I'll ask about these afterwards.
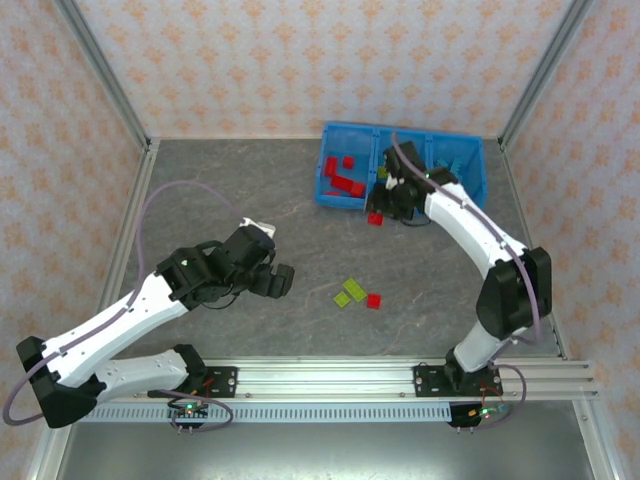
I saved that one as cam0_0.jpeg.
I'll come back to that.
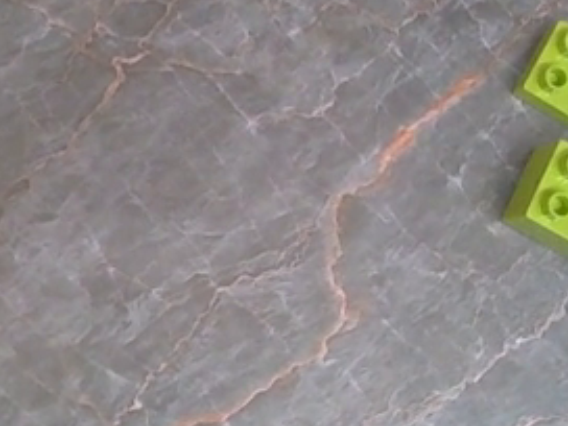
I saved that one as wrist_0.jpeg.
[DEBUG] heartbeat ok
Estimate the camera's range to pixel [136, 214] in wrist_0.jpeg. Approximately 29.2 cm.
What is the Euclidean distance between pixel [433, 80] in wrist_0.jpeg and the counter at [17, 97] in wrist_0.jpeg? approx 15.6 cm
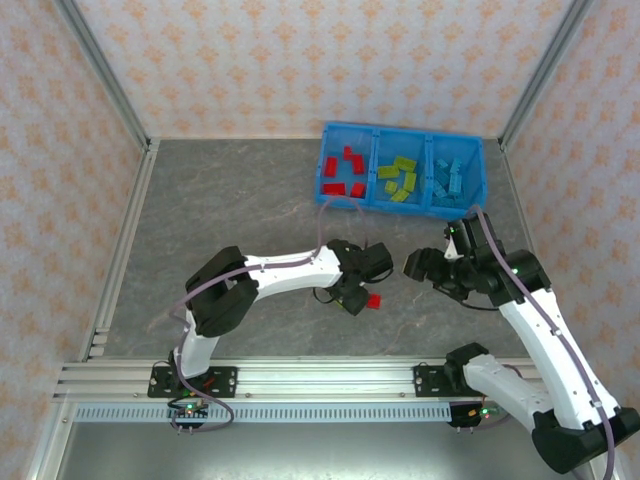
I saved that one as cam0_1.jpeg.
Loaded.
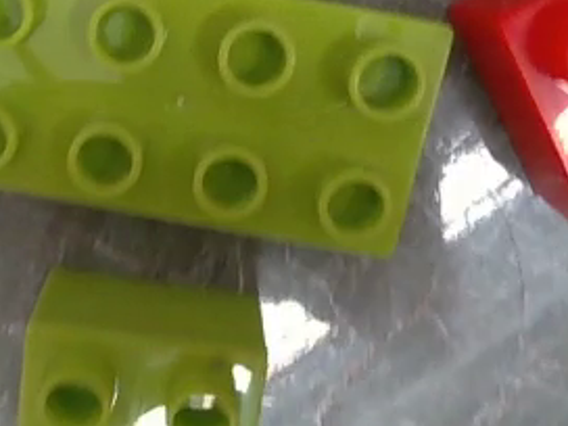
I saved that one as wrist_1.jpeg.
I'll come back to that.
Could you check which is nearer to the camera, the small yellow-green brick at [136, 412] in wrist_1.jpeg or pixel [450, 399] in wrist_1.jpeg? I'd say the small yellow-green brick at [136, 412] in wrist_1.jpeg.
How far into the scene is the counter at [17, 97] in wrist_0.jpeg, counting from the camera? Depth: 28.8 cm.
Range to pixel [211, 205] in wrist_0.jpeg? 29.8 cm from the camera.
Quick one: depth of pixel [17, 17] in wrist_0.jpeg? 29.1 cm, roughly.
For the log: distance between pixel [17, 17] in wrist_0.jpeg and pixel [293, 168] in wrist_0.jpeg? roughly 11.6 cm
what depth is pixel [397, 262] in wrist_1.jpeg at 12.4 cm, roughly.
